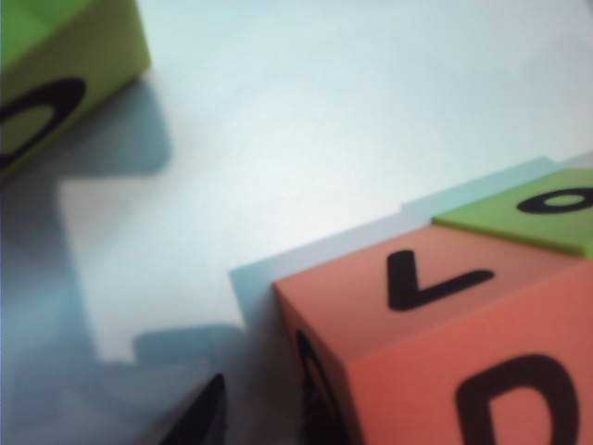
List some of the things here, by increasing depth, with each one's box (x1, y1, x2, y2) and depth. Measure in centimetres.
1. green letter cube: [0, 0, 149, 176], 5.7 cm
2. red letter cube: [275, 226, 593, 445], 7.0 cm
3. green letter cube: [434, 169, 593, 258], 10.1 cm

